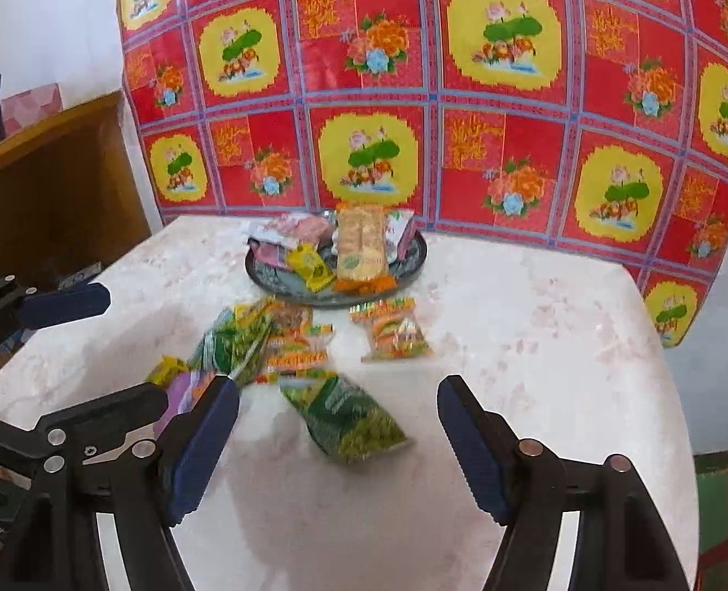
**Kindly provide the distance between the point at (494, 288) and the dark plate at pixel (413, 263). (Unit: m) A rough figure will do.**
0.08 m

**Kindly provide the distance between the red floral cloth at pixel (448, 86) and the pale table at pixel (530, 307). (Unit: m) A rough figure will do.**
0.22 m

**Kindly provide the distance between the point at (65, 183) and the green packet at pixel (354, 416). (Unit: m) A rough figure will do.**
0.67 m

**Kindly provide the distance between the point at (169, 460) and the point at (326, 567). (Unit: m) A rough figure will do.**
0.11 m

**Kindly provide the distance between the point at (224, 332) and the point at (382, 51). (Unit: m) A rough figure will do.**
0.30 m

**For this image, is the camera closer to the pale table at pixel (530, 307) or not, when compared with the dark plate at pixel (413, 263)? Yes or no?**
yes

